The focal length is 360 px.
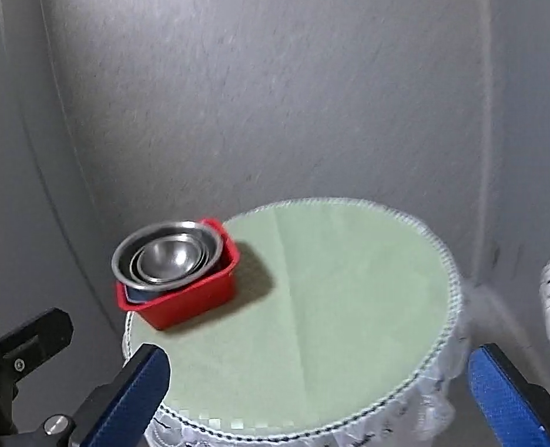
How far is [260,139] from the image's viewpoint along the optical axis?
1500 millimetres

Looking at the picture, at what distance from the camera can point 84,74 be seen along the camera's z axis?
4.406 feet

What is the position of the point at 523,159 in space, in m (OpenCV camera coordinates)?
(1.034, -0.291, 1.248)

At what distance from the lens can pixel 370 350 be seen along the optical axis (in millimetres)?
442

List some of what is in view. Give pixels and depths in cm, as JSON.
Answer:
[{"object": "bowls", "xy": [164, 257], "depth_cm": 64.5}]

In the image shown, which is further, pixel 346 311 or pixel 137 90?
pixel 137 90

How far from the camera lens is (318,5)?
1239mm

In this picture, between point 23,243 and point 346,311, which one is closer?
point 346,311

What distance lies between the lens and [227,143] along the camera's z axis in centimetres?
150.8

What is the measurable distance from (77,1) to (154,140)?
767 mm

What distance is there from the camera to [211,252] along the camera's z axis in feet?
2.062

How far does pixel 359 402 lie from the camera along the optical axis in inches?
14.91

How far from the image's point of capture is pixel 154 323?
545 millimetres

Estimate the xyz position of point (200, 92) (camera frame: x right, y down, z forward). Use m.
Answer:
(-0.318, -0.540, 1.406)

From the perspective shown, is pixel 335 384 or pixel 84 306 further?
pixel 84 306

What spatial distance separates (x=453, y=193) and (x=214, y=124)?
3.778ft

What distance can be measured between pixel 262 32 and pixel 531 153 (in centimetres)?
118.8

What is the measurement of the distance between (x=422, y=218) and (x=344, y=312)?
4.243 ft
